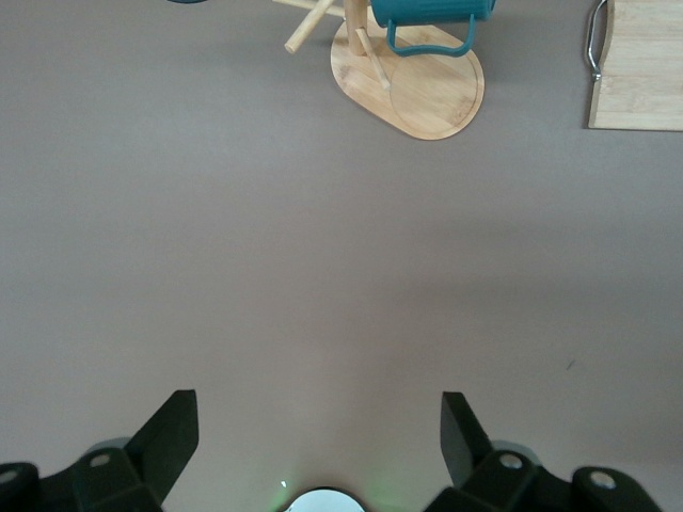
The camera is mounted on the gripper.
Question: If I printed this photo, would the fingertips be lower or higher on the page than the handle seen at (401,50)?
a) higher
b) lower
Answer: b) lower

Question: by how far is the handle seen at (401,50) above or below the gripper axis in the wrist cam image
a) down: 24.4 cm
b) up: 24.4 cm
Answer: b) up: 24.4 cm

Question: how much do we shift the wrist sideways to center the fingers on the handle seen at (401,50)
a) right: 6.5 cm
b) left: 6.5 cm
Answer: a) right: 6.5 cm

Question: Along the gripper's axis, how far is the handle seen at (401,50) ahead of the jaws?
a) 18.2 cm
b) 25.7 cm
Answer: b) 25.7 cm

